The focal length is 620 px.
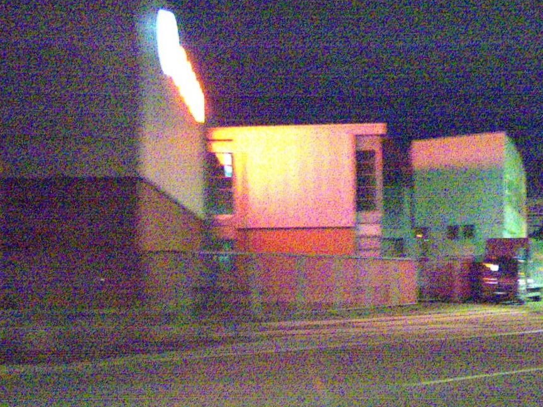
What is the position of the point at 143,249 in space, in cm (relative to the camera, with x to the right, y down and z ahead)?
(-402, 139, 1948)

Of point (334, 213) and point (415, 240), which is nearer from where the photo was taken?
point (334, 213)

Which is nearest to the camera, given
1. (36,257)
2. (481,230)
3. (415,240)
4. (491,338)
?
(491,338)

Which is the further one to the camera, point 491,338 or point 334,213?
point 334,213

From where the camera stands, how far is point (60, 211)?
1952 centimetres

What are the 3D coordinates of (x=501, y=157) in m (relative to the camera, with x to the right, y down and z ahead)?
(16.57, -3.15, 44.96)

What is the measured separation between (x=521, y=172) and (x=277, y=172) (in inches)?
1405

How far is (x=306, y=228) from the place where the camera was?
1348 inches

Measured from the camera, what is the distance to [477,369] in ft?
29.0

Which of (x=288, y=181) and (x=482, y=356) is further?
(x=288, y=181)

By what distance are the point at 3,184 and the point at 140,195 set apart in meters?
4.19

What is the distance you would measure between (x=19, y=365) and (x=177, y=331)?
3.59 meters

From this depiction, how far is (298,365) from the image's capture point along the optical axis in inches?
351

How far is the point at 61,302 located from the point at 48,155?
14.4 feet

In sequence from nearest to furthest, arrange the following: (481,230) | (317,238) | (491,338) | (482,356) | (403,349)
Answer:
(482,356)
(403,349)
(491,338)
(317,238)
(481,230)

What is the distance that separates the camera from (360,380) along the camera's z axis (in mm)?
7713

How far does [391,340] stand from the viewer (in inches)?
477

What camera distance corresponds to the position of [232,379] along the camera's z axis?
7.77 meters

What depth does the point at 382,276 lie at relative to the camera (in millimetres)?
28113

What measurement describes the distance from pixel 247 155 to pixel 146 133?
1411 cm

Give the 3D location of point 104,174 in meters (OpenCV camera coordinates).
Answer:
(-5.19, -0.83, 19.61)

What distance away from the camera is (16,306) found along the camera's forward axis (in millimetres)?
16659

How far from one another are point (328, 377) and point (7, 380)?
4.05m
